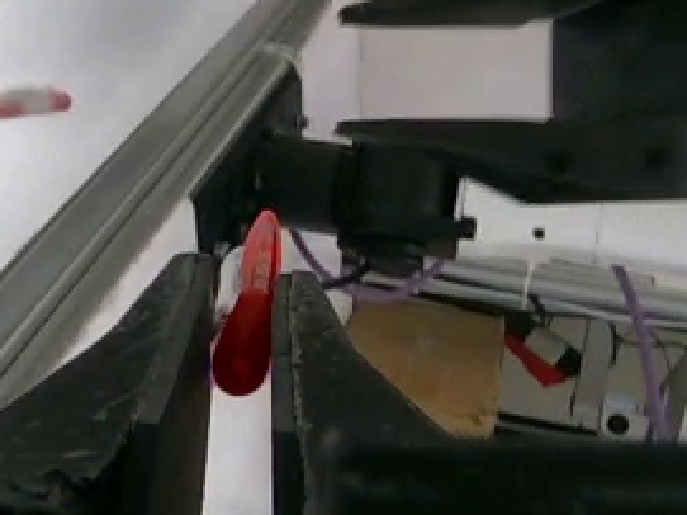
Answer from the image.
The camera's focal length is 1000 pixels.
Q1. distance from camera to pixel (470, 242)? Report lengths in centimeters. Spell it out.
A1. Sixty-two centimetres.

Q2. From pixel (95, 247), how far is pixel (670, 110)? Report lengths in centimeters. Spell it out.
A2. Thirty centimetres.

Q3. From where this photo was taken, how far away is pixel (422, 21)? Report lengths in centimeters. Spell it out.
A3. Thirty-two centimetres.

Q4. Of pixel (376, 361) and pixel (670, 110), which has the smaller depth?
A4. Pixel (670, 110).

